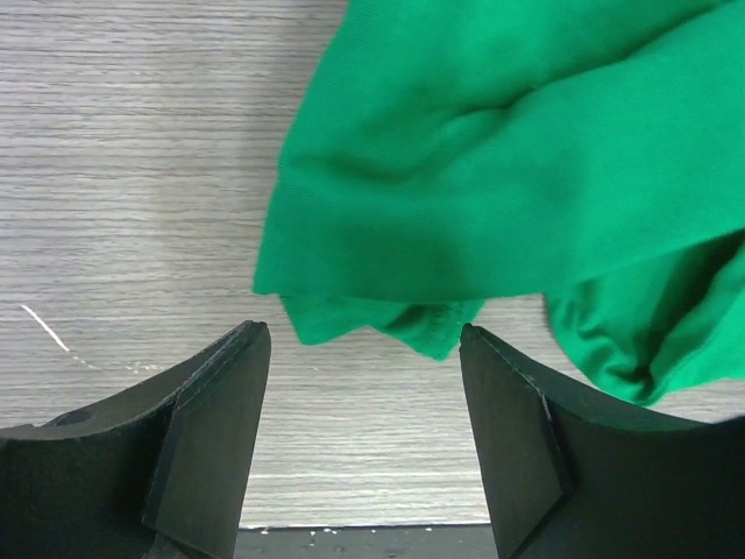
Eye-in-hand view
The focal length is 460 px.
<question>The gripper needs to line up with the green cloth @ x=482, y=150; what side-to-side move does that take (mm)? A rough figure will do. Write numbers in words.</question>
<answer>Thirty-one millimetres right</answer>
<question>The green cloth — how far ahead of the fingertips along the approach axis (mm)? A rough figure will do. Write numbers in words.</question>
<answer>Nineteen millimetres</answer>
